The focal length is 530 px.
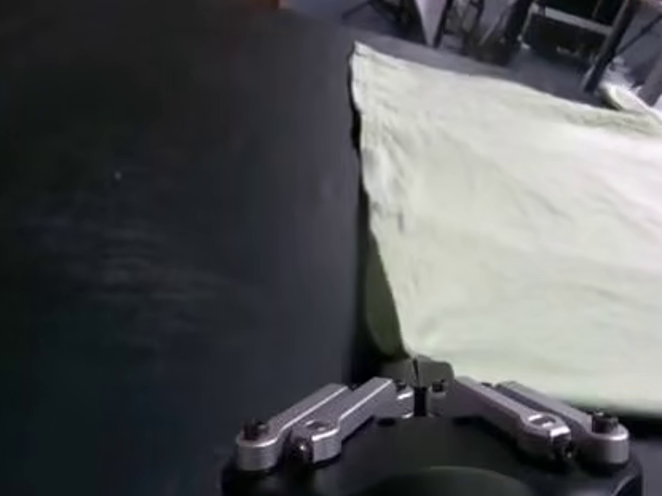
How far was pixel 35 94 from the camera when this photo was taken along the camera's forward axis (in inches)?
14.28

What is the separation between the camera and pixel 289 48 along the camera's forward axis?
0.520 m

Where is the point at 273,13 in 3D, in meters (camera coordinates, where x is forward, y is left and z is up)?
(0.582, 0.061, 0.257)

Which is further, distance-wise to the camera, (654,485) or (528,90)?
(528,90)

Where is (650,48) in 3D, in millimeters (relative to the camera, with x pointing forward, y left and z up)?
(3018, -1980, 1240)

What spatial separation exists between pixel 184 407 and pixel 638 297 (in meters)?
0.281

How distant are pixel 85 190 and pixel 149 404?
14.1 cm

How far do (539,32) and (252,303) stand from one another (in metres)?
4.123

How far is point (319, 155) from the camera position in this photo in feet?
1.254

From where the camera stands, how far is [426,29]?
303.0cm

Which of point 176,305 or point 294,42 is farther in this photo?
point 294,42

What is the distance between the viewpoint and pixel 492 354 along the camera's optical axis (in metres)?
0.272

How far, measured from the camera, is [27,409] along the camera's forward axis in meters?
0.202

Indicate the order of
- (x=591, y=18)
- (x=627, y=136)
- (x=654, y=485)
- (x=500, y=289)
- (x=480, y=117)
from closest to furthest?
(x=654, y=485), (x=500, y=289), (x=480, y=117), (x=627, y=136), (x=591, y=18)

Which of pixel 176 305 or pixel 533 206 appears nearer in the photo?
pixel 176 305

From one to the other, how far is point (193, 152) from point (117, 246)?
100 millimetres

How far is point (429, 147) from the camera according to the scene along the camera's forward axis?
0.417 m

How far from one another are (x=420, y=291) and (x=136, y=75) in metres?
0.276

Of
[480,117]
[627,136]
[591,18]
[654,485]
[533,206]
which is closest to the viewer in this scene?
[654,485]

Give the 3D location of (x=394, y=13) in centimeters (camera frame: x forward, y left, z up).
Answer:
(342.6, -42.7, 155.3)

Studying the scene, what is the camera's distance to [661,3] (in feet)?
4.785

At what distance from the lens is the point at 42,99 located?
361 millimetres

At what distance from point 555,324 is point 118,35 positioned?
41.2 centimetres
